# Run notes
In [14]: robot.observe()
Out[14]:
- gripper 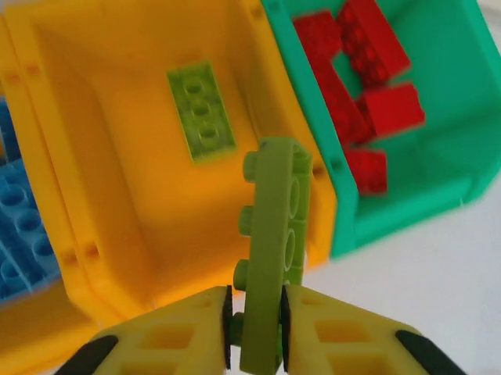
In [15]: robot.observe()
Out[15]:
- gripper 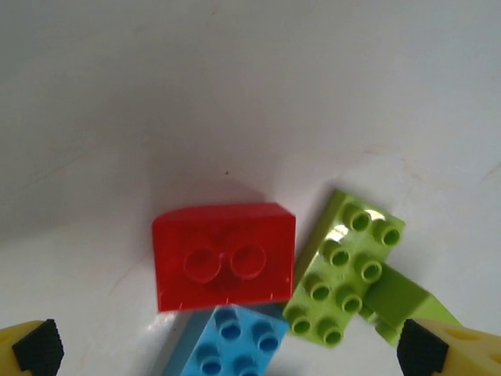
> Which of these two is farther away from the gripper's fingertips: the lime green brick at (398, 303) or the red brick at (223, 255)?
The lime green brick
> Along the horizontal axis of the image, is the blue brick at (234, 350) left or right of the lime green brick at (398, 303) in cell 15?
Left
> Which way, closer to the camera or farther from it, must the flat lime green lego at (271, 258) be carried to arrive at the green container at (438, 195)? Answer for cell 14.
Farther
